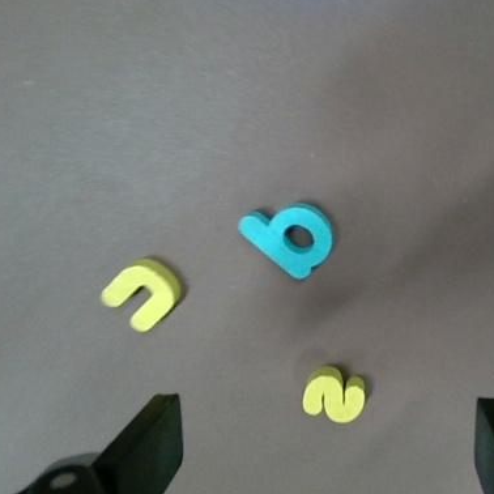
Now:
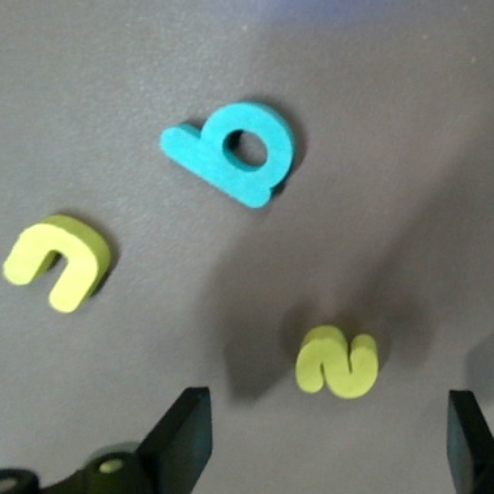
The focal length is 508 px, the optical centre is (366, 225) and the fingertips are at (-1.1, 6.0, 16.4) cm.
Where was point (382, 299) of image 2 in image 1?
[374, 353]
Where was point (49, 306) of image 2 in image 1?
[129, 325]
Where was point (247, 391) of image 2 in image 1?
[264, 408]
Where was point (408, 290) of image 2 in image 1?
[394, 348]
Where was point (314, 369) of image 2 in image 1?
[317, 397]
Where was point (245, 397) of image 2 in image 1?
[260, 413]
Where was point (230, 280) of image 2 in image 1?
[267, 323]
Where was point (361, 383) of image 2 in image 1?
[350, 412]
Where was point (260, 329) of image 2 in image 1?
[282, 362]
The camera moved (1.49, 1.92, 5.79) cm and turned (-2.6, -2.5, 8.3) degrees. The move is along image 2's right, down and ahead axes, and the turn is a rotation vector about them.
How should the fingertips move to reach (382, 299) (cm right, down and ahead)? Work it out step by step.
Same point in image 1: (374, 353)
Lens distortion: small
With the camera's turn undone = (374, 353) rotated by (2.6, 2.5, -8.3) degrees = (413, 325)
Parallax in x = 413 - 382 = 31 px
Pixels from centre = 413 - 366 = 47 px
Depth = (focal length * move right - pixels from centre * move ahead) / parallax = (508 * 1.49 - 47 * 5.79) / 31 = (756.92 - 272.13) / 31 = 484.79 / 31 = 15.6 cm
Right of the camera = (x - centre x) * depth / focal length = (382 - 366) * 15.6 / 508 = 0.5 cm
Down from the camera = (y - centre y) * depth / focal length = (299 - 225) * 15.6 / 508 = 2.3 cm
Offset = (right, down, depth) - fingertips = (0.5, 2.3, 15.6) - (-1.1, 6.0, 16.4) = (1.6, -3.7, -0.8) cm
Would the fingertips close on that exact spot? no
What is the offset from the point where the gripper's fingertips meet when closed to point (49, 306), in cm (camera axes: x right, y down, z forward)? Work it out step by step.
Same point in image 1: (129, 325)
Lens distortion: small
With the camera's turn undone = (129, 325) rotated by (2.6, 2.5, -8.3) degrees = (172, 330)
Parallax in x = 172 - 49 = 123 px
Pixels from centre = 172 - 366 = -194 px
Depth = (focal length * move right - pixels from centre * move ahead) / parallax = (508 * 1.49 - (-194) * 5.79) / 123 = (756.92 - (-1123.26)) / 123 = 1880.18 / 123 = 15.3 cm
Right of the camera ~ -9.7 cm
Down from the camera ~ 2.5 cm
Offset = (right, down, depth) - fingertips = (-9.7, 2.5, 15.3) - (-1.1, 6.0, 16.4) = (-8.6, -3.5, -1.1) cm
Would the fingertips close on that exact spot? no
